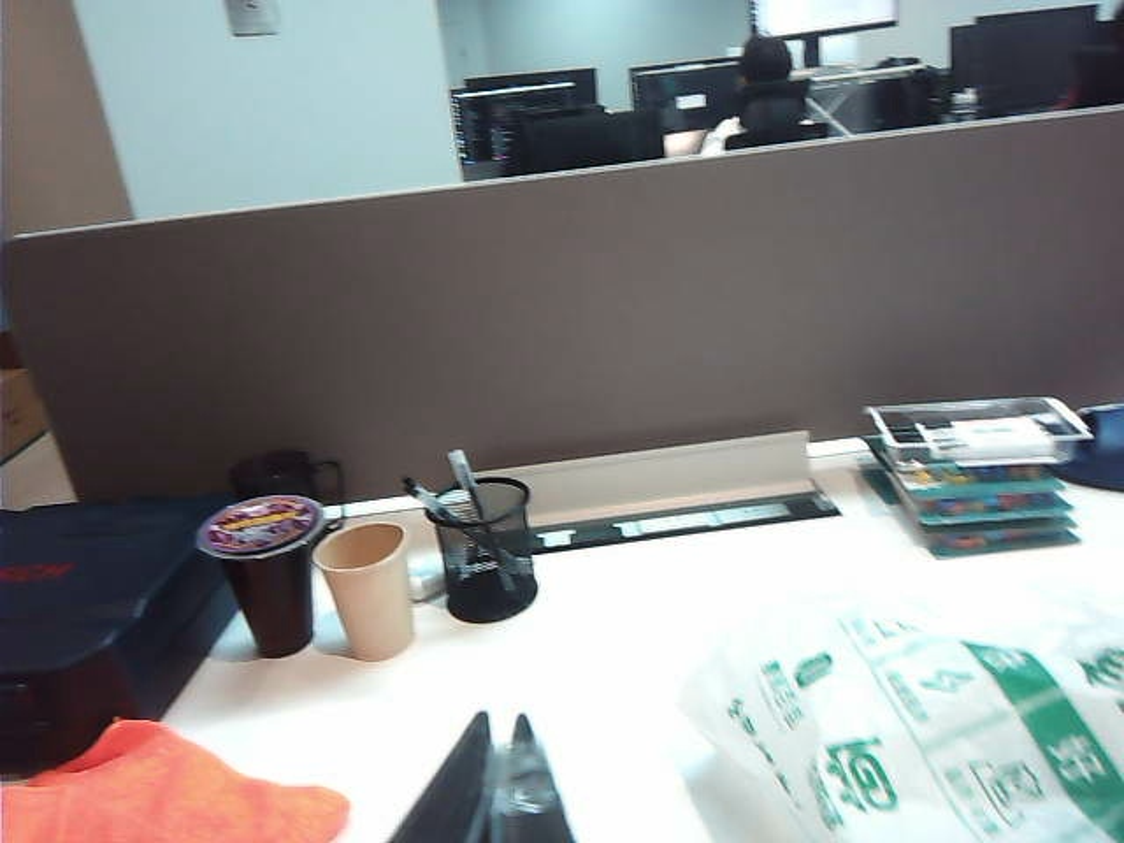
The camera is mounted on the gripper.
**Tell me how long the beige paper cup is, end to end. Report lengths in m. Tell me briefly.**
About 0.107 metres, I think.

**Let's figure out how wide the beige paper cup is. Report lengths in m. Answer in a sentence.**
That'd be about 0.056 metres.

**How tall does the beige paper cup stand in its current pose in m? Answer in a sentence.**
Its top is 0.092 metres up.

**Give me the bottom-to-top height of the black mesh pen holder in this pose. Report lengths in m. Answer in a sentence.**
Its top is 0.095 metres up.

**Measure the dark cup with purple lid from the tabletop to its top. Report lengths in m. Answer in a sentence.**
It's 0.119 metres tall.

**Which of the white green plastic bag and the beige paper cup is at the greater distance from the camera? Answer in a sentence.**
My answer is the beige paper cup.

